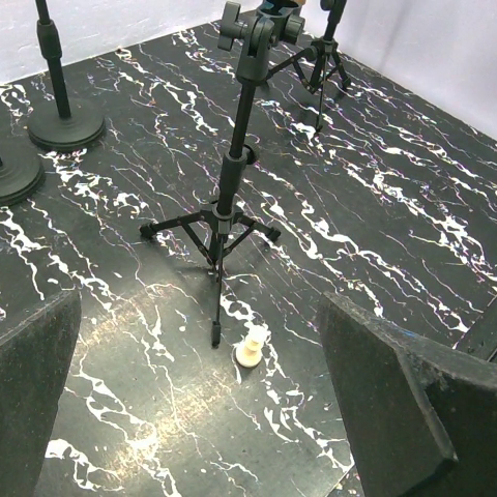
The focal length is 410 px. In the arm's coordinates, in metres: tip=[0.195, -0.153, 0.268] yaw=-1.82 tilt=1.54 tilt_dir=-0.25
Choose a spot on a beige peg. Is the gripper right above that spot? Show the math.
Beige peg: pixel (249, 347)
Going straight down, the gripper lands at: (170, 452)
Error right in the picture ~ 0.066 m
Error up in the picture ~ 0.084 m
Picture right, in the arm's axes = (cos(yaw), sin(yaw)) = (cos(-1.82), sin(-1.82)) = (-0.247, -0.969)
Picture up, in the arm's axes = (-sin(yaw), cos(yaw)) = (0.969, -0.247)
Move = error right * picture right + error up * picture up = 0.066 * (-0.247, -0.969) + 0.084 * (0.969, -0.247) = (0.065, -0.085) m
New position = tip + move = (0.195, -0.153) + (0.065, -0.085) = (0.260, -0.238) m
Length of the move = sqrt(0.065**2 + (-0.085)**2) = 0.107 m
Lined up (within 0.02 m)? 0.107 >= 0.02, so no
